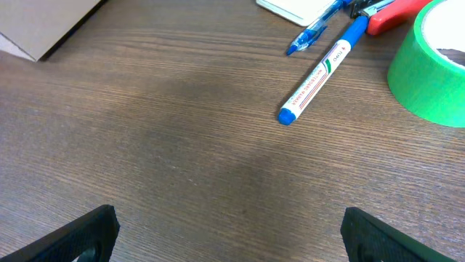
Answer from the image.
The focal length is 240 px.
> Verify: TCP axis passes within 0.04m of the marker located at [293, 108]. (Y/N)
N.
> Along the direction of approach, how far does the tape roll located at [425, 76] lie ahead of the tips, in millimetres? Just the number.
95
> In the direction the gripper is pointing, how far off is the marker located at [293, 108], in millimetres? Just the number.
114
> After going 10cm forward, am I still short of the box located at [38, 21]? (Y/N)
Y.
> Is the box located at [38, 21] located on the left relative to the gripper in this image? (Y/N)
Y.
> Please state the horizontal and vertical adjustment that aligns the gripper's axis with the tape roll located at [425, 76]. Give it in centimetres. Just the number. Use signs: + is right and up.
13.7, 3.8
